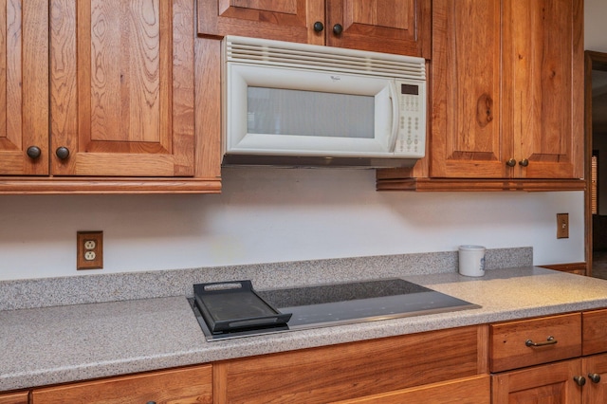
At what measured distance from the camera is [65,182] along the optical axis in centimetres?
121

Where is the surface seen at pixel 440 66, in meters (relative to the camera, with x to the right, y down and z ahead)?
(0.49, -0.48, 1.62)

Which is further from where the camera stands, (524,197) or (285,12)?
(524,197)

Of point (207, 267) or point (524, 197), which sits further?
point (524, 197)

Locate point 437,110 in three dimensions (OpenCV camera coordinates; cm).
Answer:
(48, -33, 162)

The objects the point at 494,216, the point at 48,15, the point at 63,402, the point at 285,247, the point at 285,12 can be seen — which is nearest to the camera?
the point at 63,402

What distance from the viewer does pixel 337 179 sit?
6.00 ft

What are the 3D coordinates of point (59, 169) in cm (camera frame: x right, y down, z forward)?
(-64, -9, 120)

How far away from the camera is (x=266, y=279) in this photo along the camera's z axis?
1.70 m

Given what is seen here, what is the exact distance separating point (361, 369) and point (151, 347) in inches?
21.9

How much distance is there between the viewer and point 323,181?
1.81 m

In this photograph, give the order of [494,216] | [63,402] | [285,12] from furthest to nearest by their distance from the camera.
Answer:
[494,216], [285,12], [63,402]

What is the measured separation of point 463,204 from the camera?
2.04 meters

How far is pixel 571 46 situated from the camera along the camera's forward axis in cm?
181

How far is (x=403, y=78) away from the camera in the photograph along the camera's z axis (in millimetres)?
1523

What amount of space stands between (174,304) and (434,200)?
1172mm

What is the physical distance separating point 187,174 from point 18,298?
671 mm

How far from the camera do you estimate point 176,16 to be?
4.26 ft

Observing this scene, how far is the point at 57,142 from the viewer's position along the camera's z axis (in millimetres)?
1194

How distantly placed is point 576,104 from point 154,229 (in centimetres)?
169

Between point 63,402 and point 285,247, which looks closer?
point 63,402

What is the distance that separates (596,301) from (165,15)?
1.63 metres

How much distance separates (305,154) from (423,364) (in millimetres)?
711
